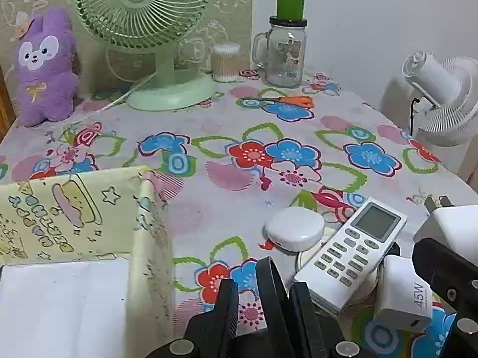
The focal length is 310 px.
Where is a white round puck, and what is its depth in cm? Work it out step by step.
Pixel: (292, 228)
Opposite edges: (275, 244), (317, 213)
Apparent size = √((317 − 275)² + (244 − 213)²) = 52 px
Physical size ≈ 4.7 cm
Distance from the camera = focal length × physical size ÷ apparent size = 310 × 4.7 ÷ 52 = 28.0 cm
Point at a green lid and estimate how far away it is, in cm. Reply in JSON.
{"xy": [290, 8], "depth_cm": 47.6}
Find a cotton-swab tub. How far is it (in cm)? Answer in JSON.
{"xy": [225, 62], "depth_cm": 56.8}
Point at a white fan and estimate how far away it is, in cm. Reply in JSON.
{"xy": [453, 95], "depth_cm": 67.3}
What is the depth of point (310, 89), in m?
0.582
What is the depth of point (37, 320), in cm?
19.7
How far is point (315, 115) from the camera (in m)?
0.487
